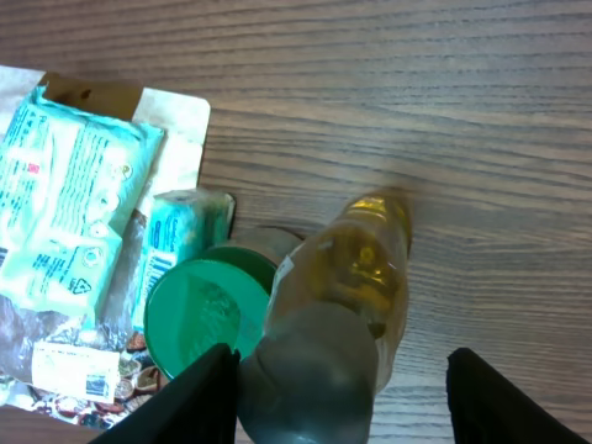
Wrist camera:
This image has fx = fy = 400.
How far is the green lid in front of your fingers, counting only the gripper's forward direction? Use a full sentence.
The remaining forward travel before the fingers are even with the green lid is 6.9 centimeters.
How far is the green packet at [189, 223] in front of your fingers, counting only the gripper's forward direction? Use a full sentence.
The remaining forward travel before the fingers are even with the green packet at [189, 223] is 11.4 centimeters.
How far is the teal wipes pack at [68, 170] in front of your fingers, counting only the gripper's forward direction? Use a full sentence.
The remaining forward travel before the fingers are even with the teal wipes pack at [68, 170] is 14.1 centimeters.
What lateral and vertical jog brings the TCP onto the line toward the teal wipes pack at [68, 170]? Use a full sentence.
The horizontal and vertical correction to target the teal wipes pack at [68, 170] is 16.0 centimeters left and 0.4 centimeters up.
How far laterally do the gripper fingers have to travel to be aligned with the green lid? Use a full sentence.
The left-right offset of the green lid with respect to the end effector is 6.4 centimeters left.
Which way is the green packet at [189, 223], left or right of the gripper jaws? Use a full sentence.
Relative to my fingers, the green packet at [189, 223] is on my left.
